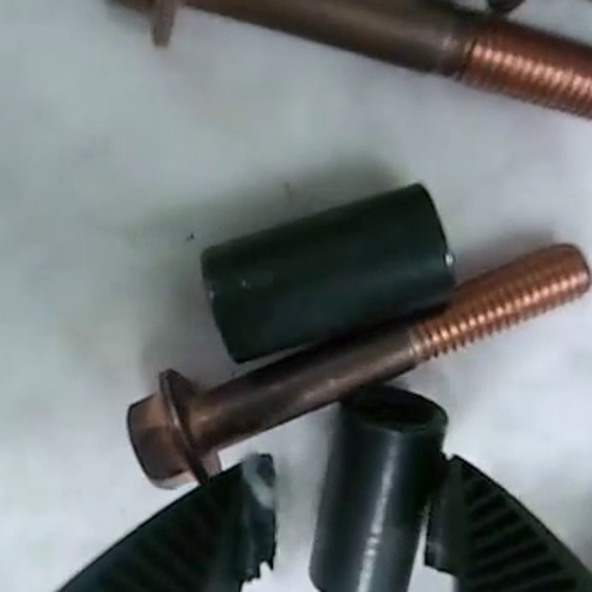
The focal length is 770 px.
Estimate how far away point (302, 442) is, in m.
0.129
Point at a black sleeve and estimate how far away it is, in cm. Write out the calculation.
Pixel: (377, 500)
Edge pixels: (323, 483), (426, 513)
Apparent size = sqrt((426 - 323)^2 + (513 - 483)^2) = 107 px
True size ≈ 1.7 cm
Depth = focal length * true size / apparent size = 770 * 1.7 / 107 = 12.2 cm
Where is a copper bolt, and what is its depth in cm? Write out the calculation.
Pixel: (352, 362)
Edge pixels: (133, 447), (565, 244)
Apparent size = sqrt((565 - 133)^2 + (447 - 244)^2) = 477 px
True size ≈ 7.2 cm
Depth = focal length * true size / apparent size = 770 * 7.2 / 477 = 11.6 cm
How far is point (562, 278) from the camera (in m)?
0.115
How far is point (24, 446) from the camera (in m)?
0.126
